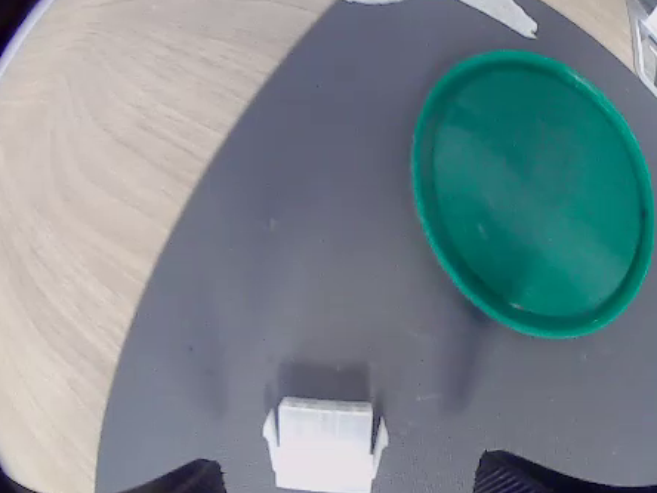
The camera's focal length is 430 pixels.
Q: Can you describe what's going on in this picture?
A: A round green plastic lid and a blocky white plastic piece rest on a dark grey surface with a curved edge. Pale wood-grain shows beyond that edge, and parts of other whitish objects peek in at the top. Dark gripper tips show along the bottom of the frame.
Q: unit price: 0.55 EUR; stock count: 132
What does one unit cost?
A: One unit costs 0.55 EUR.
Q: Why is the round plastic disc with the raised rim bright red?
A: It's green, not red.
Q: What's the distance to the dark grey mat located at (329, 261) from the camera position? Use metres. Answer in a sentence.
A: The dark grey mat located at (329, 261) sits about 0.105 m away.
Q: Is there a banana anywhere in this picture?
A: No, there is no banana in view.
